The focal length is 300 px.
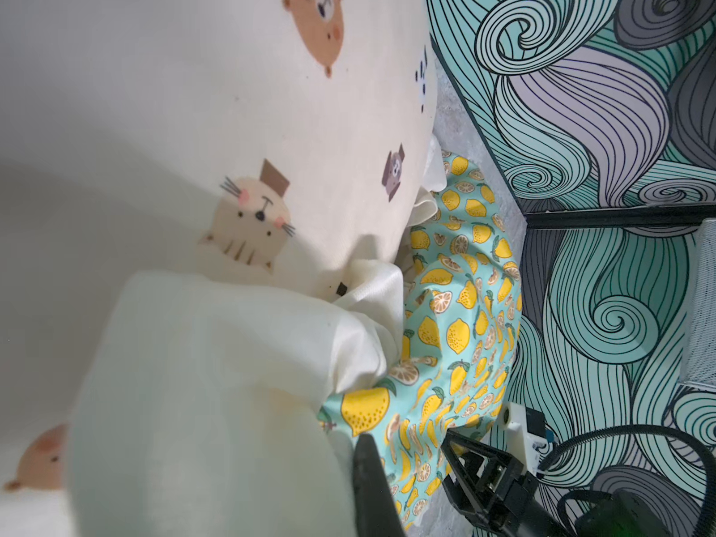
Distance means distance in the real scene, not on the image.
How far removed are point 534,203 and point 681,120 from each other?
11.92 inches

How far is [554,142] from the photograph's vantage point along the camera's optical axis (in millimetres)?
555

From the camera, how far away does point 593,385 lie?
0.641m

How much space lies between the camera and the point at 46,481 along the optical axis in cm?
8.0

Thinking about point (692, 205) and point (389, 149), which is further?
point (692, 205)

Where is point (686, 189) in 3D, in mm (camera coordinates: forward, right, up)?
(573, 606, 137)

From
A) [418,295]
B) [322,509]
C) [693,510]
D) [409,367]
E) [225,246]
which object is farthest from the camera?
[693,510]

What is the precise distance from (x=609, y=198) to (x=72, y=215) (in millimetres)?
849

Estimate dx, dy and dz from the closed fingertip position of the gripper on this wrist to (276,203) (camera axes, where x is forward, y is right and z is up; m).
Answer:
(0.008, -0.026, 0.072)

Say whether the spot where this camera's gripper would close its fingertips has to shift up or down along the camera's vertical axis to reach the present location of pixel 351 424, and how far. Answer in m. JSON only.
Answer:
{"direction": "down", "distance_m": 0.022}

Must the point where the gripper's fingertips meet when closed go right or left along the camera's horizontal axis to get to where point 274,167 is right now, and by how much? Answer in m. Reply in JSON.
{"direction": "left", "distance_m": 0.025}

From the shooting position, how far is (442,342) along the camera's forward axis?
0.221 metres

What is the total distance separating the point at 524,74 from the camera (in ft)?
1.488

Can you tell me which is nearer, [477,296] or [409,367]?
[409,367]

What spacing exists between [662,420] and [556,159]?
19.43 inches

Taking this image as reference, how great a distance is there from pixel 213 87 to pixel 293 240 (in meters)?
0.053

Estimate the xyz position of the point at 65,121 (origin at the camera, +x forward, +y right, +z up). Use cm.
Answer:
(5.9, -5.9, 2.8)

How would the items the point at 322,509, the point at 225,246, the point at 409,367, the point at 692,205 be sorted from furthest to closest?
the point at 692,205, the point at 409,367, the point at 225,246, the point at 322,509

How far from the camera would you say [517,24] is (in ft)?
1.290

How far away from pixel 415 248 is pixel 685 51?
0.419m

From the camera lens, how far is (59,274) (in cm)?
6.6

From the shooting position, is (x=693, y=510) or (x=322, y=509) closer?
(x=322, y=509)

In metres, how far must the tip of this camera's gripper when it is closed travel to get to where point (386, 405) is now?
0.079

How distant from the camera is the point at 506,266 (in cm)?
30.1

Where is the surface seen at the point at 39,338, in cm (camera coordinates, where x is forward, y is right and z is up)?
(6.8, -7.5, -1.5)

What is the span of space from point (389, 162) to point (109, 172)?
131 mm

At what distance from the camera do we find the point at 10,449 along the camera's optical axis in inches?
2.85
